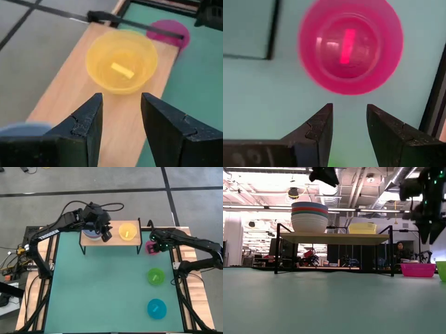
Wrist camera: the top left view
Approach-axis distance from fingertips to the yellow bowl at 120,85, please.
19.0 centimeters or so.
